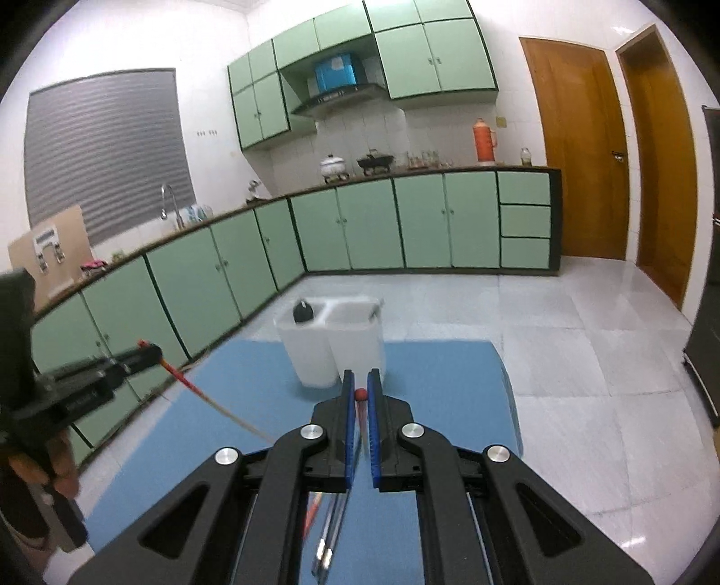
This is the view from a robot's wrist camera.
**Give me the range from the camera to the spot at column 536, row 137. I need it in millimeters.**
1634

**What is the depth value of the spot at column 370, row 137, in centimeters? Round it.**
220

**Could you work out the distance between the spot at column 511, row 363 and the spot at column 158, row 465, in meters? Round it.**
1.24

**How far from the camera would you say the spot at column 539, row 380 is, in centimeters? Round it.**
92

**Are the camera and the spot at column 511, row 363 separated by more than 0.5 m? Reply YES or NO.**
YES

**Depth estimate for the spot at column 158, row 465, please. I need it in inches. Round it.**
12

